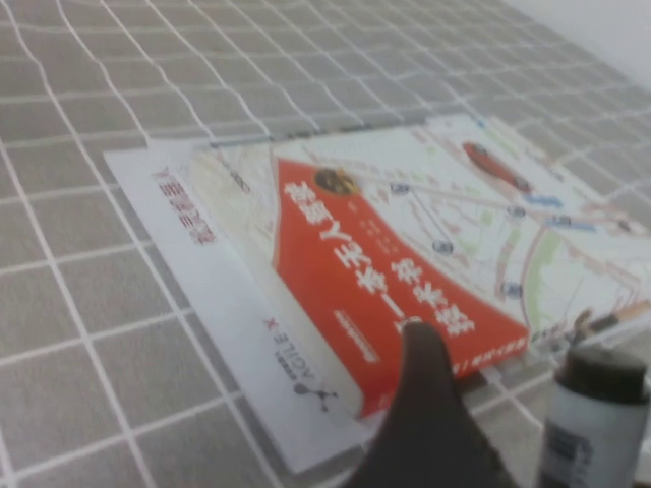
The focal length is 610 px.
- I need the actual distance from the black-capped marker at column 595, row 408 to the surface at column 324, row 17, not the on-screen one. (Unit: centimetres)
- My estimate is 56.3 centimetres.
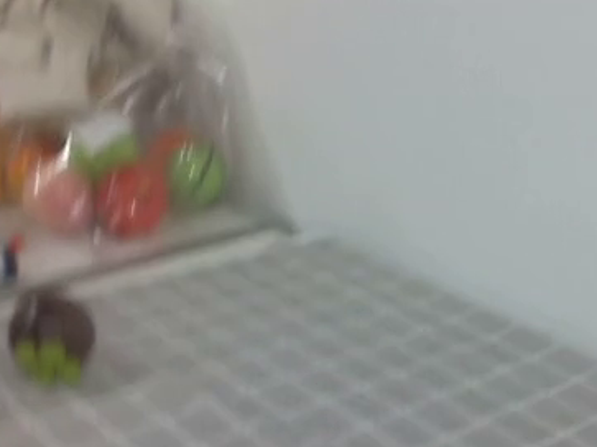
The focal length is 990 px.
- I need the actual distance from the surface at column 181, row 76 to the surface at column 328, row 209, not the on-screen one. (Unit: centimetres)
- My estimate is 27.0 centimetres.
